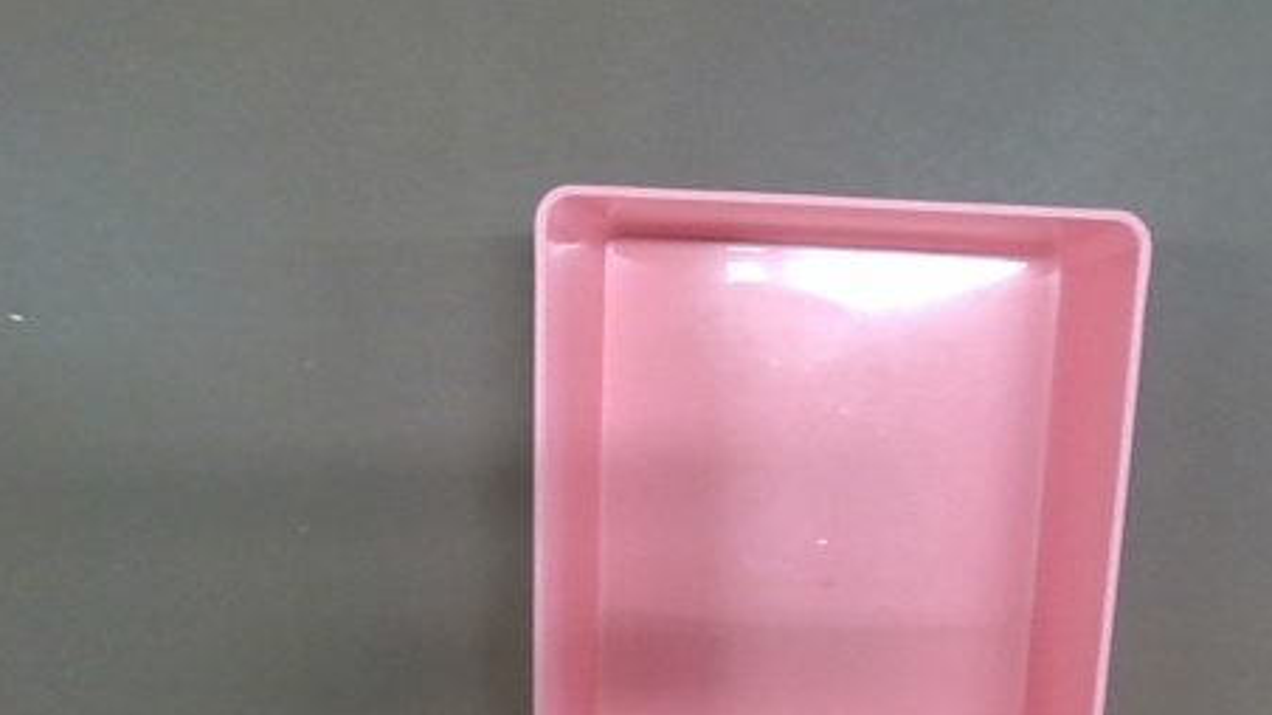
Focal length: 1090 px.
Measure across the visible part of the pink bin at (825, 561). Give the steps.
True size ≈ 24.1 cm
Edge pixels: (536, 559), (1115, 583)
Apparent size = √((1115 − 536)² + (583 − 559)²) = 579 px
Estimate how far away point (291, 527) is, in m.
0.547
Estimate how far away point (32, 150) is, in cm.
51.2
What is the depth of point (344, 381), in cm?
53.3
